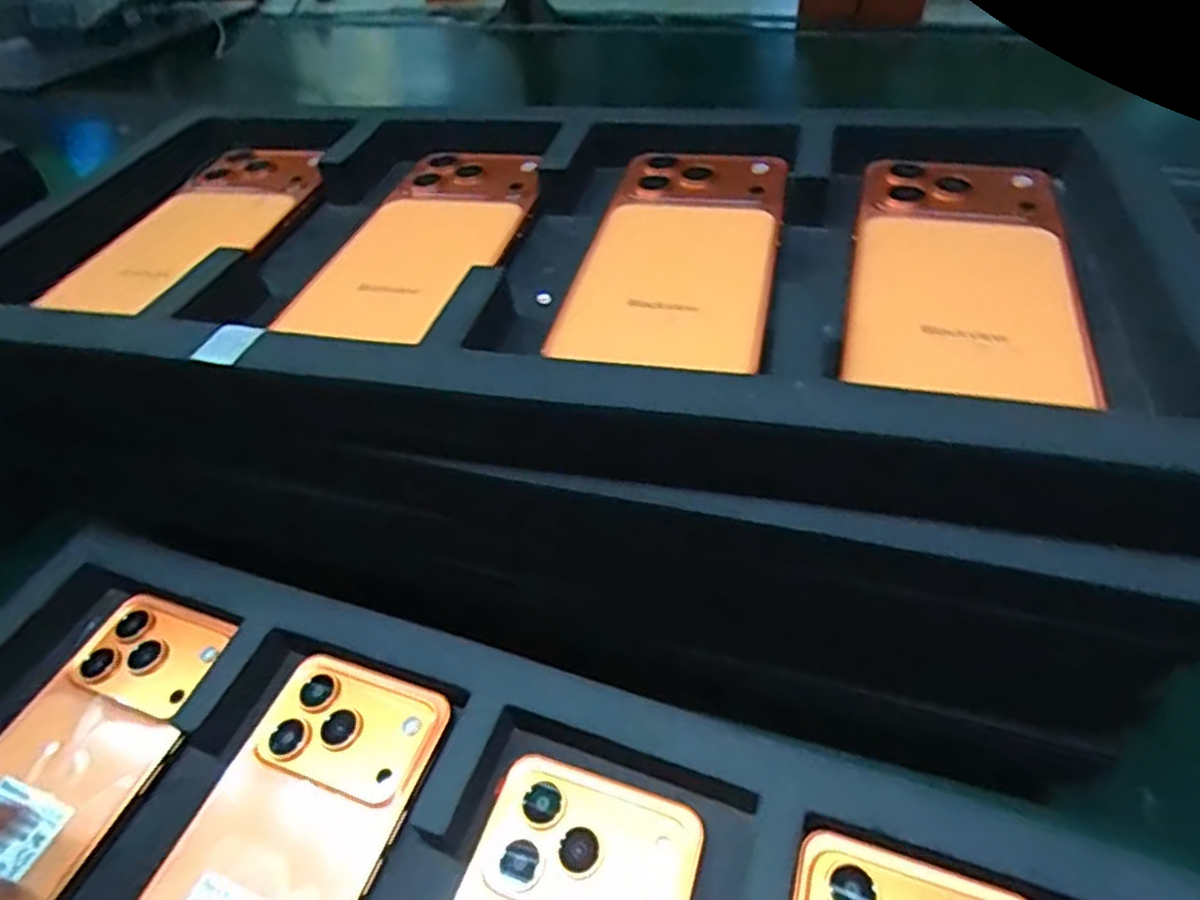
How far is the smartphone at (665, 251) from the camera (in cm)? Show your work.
Edges: (546, 335), (765, 334)
Actual size parallel to the image plane: about 9.0 cm
Apparent size = sqrt((765 - 546)^2 + (335 - 334)^2) = 219 px
Focal length: about 700 px
Distance = focal length * actual size / apparent size = 700 * 9.0 / 219 = 28.8 cm
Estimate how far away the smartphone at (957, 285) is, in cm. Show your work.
Edges: (840, 361), (1097, 361)
Actual size parallel to the image plane: about 9.5 cm
Apparent size = 1097 - 840 = 257 px
Distance = focal length * actual size / apparent size = 700 * 9.5 / 257 = 25.9 cm
